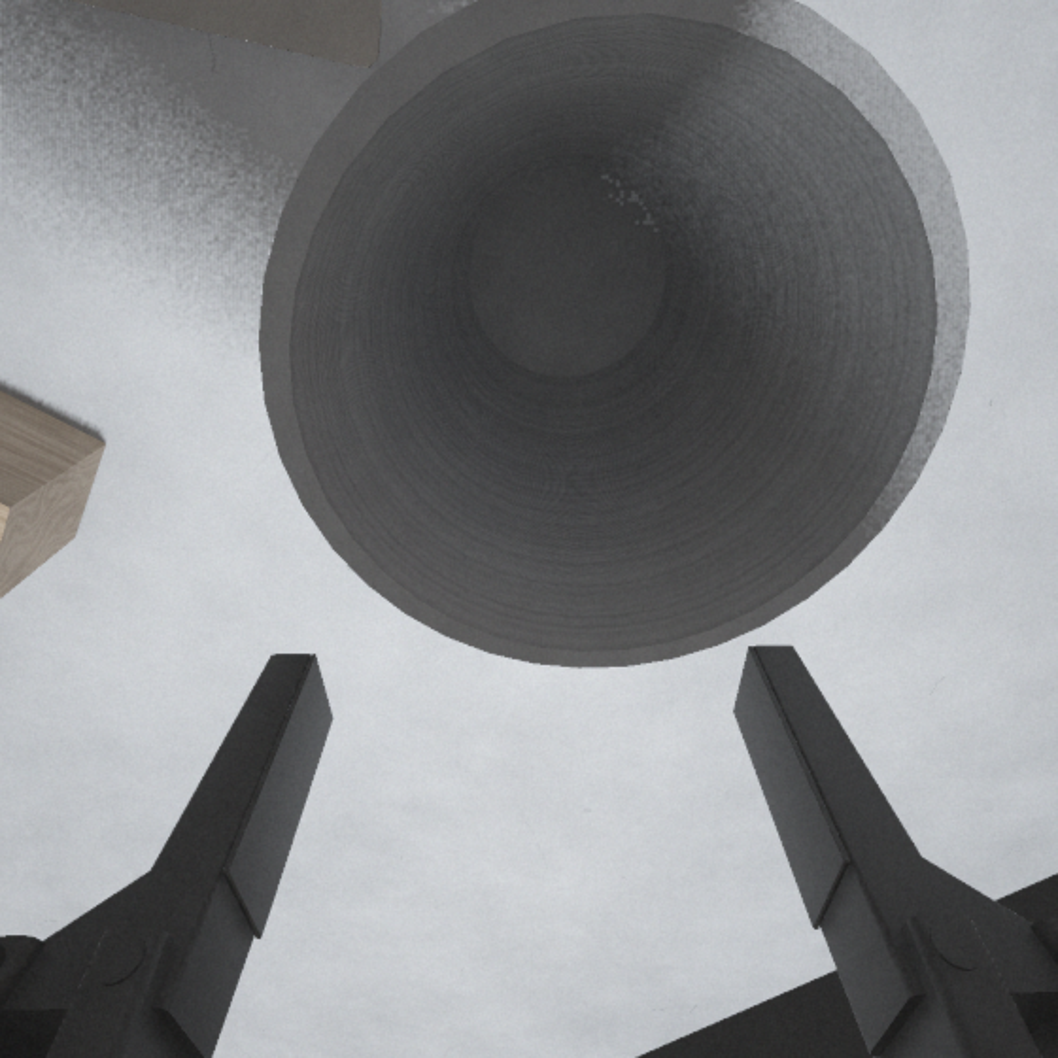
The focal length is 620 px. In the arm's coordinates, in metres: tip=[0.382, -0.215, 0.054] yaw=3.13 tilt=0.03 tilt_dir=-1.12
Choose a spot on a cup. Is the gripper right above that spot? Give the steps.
Cup: at (614, 322)
Going straight down, the gripper lands at: (532, 491)
Gap right in the image ≈ 0.019 m
Gap up in the image ≈ 0.046 m
Image right, in the arm's axes = (cos(yaw), sin(yaw)) = (cos(3.13), sin(3.13)) = (-1.000, 0.012)
Image up, in the arm's axes = (-sin(yaw), cos(yaw)) = (-0.012, -1.000)
Move = gap right · image right + gap up · image up = 0.019 · (-1.000, 0.012) + 0.046 · (-0.012, -1.000) = (-0.020, -0.046) m
Target = tip + move = (0.382, -0.215) + (-0.020, -0.046) = (0.362, -0.261) m
Length of the move = √((-0.020)² + (-0.046)²) = 0.050 m
Lined up (within 0.02 m)? 0.050 ≥ 0.02, so no
